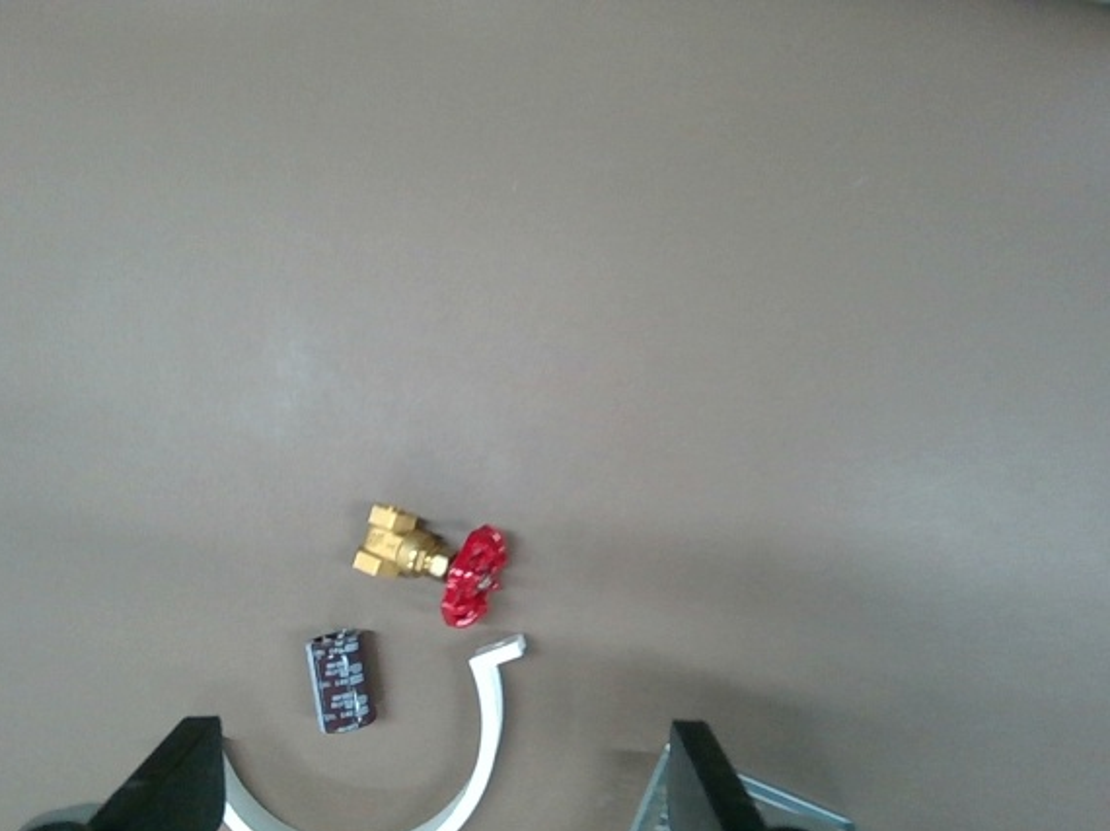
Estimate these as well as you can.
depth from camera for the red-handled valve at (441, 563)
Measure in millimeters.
373 millimeters

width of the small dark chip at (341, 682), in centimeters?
3 centimeters

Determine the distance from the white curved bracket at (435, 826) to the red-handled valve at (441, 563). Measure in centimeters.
14 centimeters

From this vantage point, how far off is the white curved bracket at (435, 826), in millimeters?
385 millimeters

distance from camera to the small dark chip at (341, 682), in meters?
0.38 meters

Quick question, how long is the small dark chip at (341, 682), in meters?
0.05 meters

